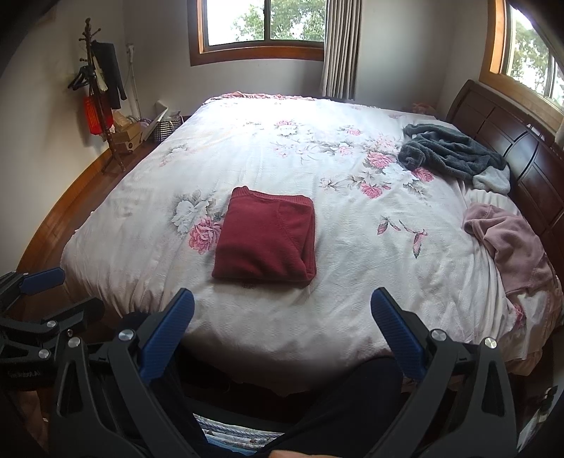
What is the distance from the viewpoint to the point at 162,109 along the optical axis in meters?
2.066

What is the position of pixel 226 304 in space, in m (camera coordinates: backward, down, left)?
(-0.450, 0.163, 0.125)

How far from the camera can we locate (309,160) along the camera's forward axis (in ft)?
2.849

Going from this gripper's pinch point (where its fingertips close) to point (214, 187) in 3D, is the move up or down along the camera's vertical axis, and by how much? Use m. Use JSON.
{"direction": "up", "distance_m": 0.190}

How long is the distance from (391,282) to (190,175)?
0.768 m

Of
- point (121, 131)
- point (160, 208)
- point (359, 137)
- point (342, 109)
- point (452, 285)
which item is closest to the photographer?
point (452, 285)

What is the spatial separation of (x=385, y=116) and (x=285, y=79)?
3.621ft

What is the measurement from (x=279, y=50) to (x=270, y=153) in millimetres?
1529

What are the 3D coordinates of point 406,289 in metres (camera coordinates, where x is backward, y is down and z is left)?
(-0.462, 0.144, -0.307)

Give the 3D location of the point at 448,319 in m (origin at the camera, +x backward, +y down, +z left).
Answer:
(-0.400, 0.225, -0.425)

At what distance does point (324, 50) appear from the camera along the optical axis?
4.592 ft

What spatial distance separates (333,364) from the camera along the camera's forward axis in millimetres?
383

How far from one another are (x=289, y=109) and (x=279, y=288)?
1.217m

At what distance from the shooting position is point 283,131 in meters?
1.063

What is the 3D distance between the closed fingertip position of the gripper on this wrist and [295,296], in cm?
35.8

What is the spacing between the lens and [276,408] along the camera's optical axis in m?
0.611

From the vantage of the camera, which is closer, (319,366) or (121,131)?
(319,366)

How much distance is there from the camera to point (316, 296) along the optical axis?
1.538ft

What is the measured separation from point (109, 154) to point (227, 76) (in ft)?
5.296

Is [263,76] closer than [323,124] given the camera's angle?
No

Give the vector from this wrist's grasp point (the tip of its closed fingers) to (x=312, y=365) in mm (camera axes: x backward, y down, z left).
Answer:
(-257, 242, -59)

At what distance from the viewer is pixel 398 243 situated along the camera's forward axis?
554mm

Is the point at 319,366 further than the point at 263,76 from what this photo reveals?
No

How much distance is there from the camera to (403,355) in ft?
0.232

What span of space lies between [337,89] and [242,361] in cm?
209.3

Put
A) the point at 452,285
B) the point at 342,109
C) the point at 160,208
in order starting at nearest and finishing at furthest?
the point at 452,285, the point at 160,208, the point at 342,109

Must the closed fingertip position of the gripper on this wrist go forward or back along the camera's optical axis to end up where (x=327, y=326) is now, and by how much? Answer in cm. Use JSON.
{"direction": "forward", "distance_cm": 29.1}
